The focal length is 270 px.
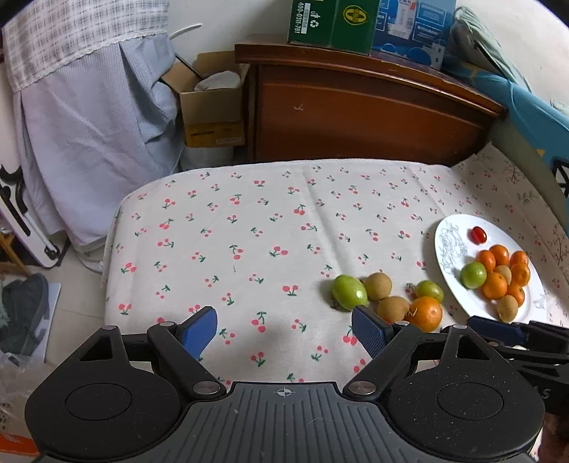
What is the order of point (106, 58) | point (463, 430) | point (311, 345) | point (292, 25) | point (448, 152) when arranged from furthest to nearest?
point (448, 152), point (106, 58), point (292, 25), point (311, 345), point (463, 430)

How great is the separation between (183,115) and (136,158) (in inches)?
4.96

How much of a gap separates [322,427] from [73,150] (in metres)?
0.551

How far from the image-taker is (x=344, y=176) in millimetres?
358

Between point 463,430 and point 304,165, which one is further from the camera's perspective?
point 304,165

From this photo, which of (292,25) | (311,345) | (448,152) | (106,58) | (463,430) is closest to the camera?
(463,430)

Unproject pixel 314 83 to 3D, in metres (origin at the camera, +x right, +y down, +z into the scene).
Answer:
(0.043, -0.232, 0.328)

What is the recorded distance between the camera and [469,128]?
372 millimetres

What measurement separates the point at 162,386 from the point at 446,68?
766 mm

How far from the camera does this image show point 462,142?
0.396 meters

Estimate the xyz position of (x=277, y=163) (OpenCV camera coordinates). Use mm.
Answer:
(-10, -114, 358)

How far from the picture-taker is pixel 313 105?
1.168 feet

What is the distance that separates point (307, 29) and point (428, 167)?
11.88 inches

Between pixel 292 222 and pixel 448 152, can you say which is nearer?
pixel 292 222

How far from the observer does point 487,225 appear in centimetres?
31.5

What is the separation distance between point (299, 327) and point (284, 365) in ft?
0.117

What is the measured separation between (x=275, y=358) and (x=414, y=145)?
41.8 centimetres

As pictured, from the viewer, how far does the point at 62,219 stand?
0.435 metres

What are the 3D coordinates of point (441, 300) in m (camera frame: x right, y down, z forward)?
(0.154, 0.054, 0.225)

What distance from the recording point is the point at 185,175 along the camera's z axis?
322 millimetres

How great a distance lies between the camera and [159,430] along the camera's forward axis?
0.137ft

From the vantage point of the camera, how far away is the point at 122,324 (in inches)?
7.57

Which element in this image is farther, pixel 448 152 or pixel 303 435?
pixel 448 152
